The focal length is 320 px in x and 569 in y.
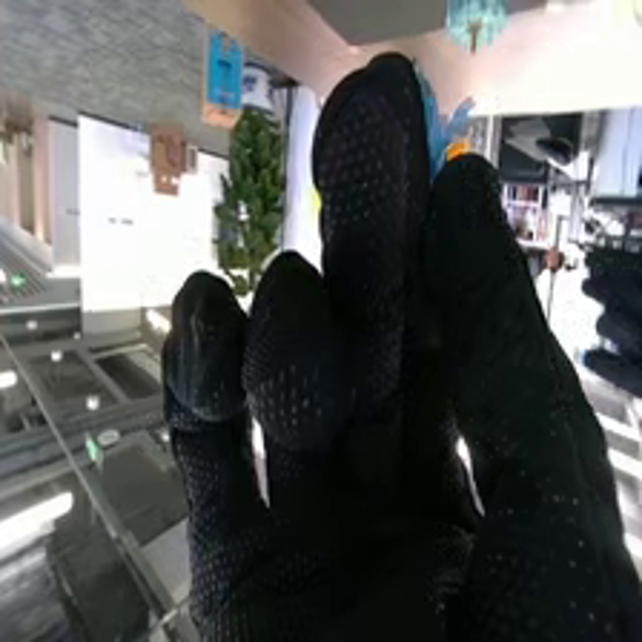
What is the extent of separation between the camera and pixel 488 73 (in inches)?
15.91

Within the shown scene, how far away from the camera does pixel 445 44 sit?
36.9 cm

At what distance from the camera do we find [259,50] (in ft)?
1.43

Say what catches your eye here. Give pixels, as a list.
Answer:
- blue flower (434, 121)
